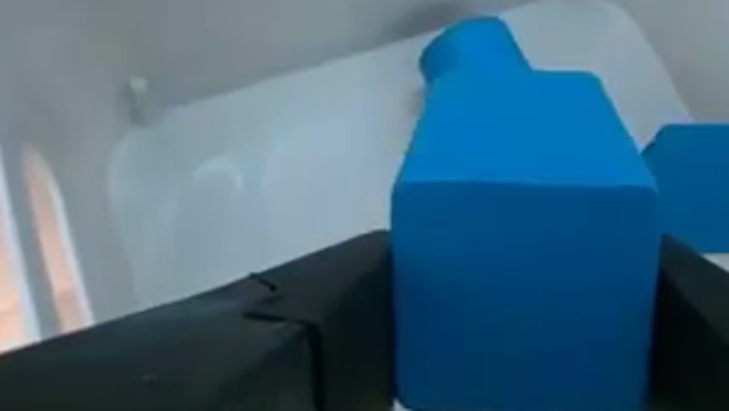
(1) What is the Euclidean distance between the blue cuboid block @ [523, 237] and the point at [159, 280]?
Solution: 14.8 cm
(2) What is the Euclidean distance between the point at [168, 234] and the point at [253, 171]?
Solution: 3.0 cm
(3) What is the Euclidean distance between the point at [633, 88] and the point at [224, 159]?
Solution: 13.2 cm
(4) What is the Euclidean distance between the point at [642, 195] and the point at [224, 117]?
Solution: 17.1 cm
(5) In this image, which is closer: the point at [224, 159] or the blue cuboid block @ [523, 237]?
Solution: the blue cuboid block @ [523, 237]
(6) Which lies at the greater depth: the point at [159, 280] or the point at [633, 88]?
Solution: the point at [633, 88]
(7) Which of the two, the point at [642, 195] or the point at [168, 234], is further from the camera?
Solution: the point at [168, 234]
